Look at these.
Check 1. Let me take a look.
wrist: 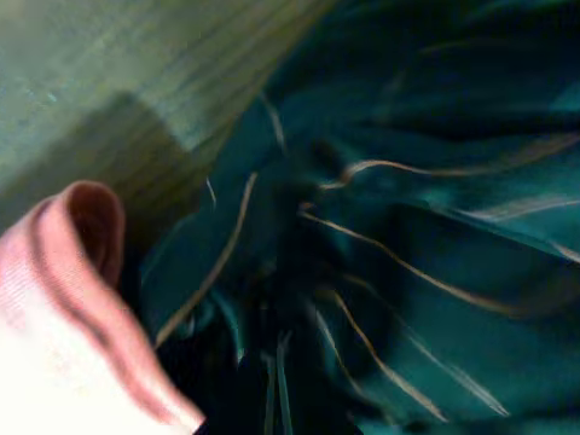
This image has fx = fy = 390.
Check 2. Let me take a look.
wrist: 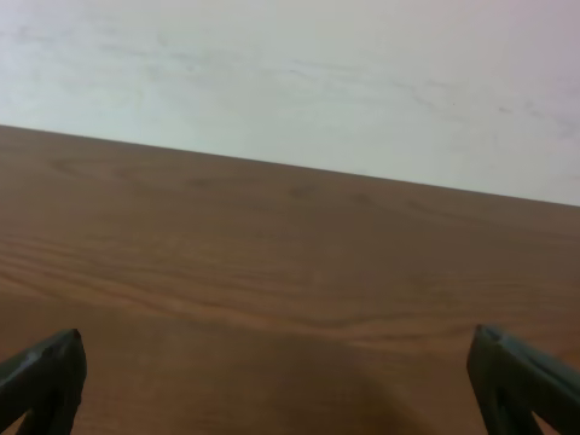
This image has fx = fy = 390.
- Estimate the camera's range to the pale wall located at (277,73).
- That's 55.6 centimeters.
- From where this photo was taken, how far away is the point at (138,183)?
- Roughly 50.1 centimeters.
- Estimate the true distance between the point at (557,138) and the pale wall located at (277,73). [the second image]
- I get 41.4 centimeters.
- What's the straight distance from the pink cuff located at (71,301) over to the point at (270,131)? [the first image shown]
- Around 5.4 centimeters.
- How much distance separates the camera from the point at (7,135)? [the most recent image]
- It's 57.0 centimeters away.
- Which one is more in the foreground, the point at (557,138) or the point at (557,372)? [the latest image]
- The point at (557,372), it seems.
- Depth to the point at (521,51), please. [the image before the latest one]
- 7.4 centimeters.
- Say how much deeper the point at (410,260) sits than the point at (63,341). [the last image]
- 35.3 centimeters more distance.
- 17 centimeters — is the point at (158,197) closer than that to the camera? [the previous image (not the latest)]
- yes
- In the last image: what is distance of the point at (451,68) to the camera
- The camera is 53.8 centimeters from the point at (451,68).
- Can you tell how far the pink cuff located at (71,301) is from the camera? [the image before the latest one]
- Approximately 7.7 centimeters.
